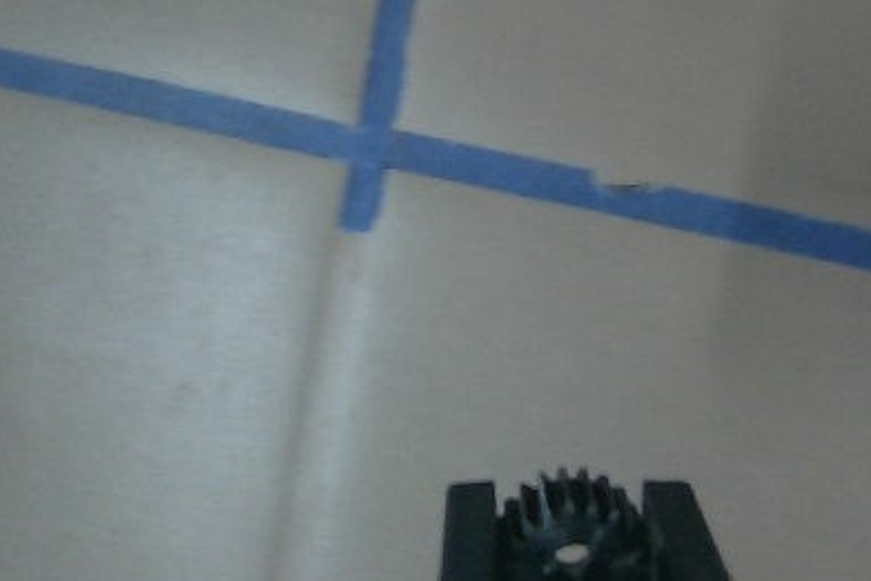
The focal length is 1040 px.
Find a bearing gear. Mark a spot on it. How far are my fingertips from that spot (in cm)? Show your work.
Where the fingertips would meet: at (568, 548), depth: about 16.0 cm
Bearing gear: at (569, 533), depth: about 14.1 cm
Ahead = object depth - fingertip depth = 14.1 - 16.0 = -1.9 cm
Right of the fingertips: about -0.1 cm
Down from the fingertips: about -0.9 cm
Distance = sqrt(ahead^2 + right^2 + down^2) = sqrt((-1.9)^2 + (-0.1)^2 + (-0.9)^2) = 2.1 cm
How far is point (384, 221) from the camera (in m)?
0.259
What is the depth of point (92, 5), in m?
0.260
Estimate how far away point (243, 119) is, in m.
0.259
